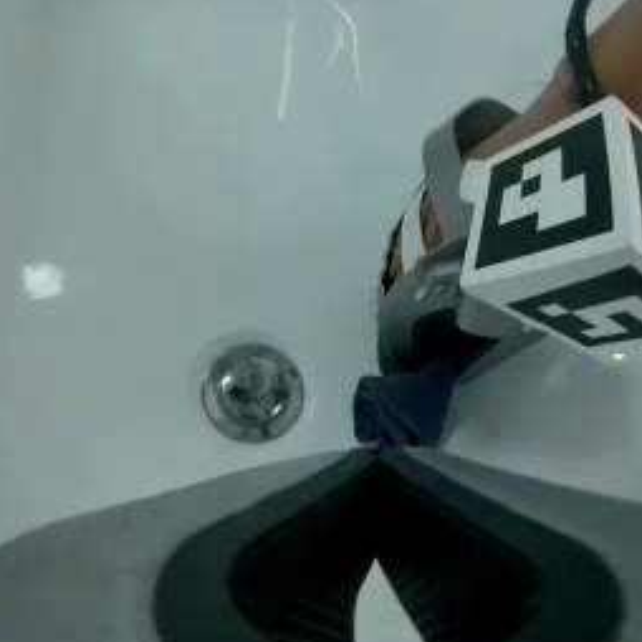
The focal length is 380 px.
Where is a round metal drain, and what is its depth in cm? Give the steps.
Location: (254, 390)
Opposite edges: (203, 393), (302, 393)
Apparent size = 302 - 203 = 99 px
Real size ≈ 6.7 cm
Distance from the camera = focal length × real size / apparent size = 380 × 6.7 / 99 = 25.7 cm
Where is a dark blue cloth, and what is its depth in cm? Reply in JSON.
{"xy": [398, 408], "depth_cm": 21.9}
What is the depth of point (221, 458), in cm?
21.8
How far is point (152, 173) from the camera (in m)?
0.288
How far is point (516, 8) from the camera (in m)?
0.312
